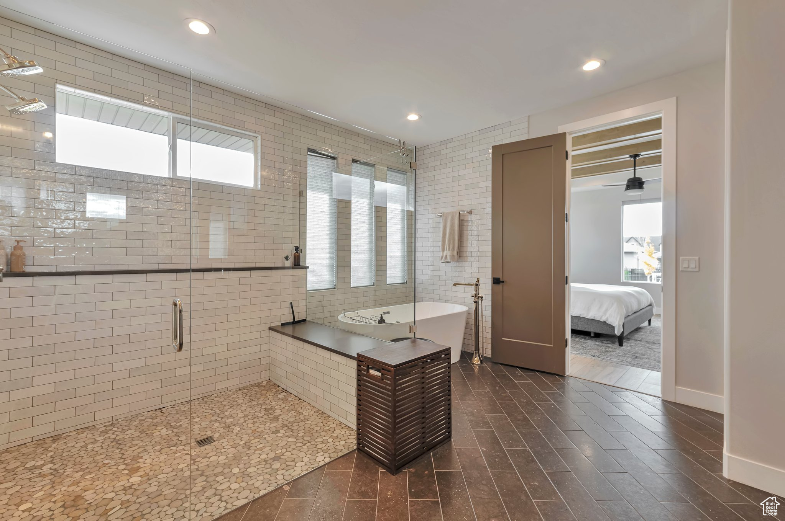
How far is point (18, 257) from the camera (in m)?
1.529
